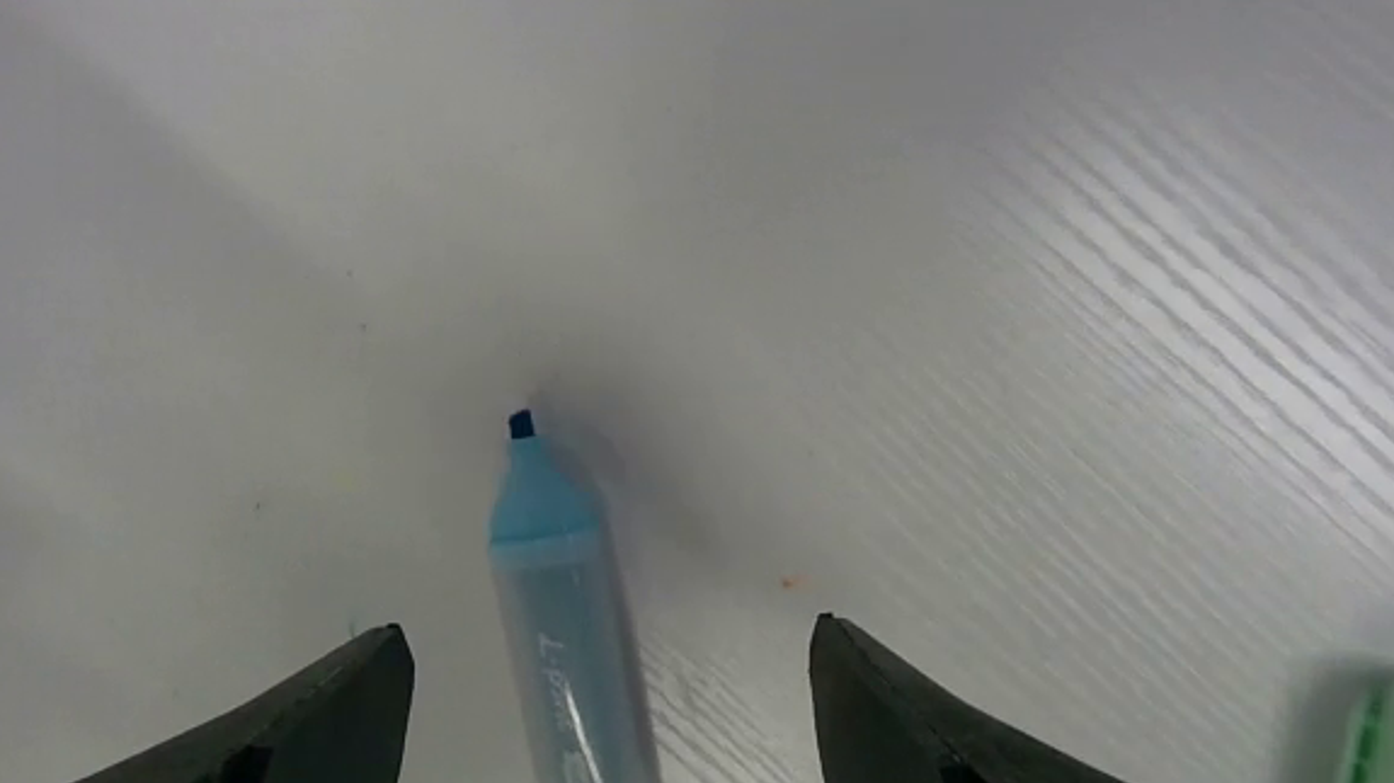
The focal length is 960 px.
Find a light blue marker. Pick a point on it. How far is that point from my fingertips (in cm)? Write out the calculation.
Where the fingertips would meet: pixel (608, 642), depth ≈ 14.9 cm
Light blue marker: pixel (553, 566), depth ≈ 19.6 cm
Ahead = object depth - fingertip depth = 19.6 - 14.9 = 4.7 cm
Right of the fingertips ≈ -1.3 cm
Down from the fingertips ≈ -1.0 cm
Distance = √(ahead² + right² + down²) = √(4.7² + (-1.3)² + (-1.0)²) = 5.0 cm
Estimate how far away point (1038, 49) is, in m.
0.17
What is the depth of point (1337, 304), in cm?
16.5
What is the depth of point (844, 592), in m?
0.19
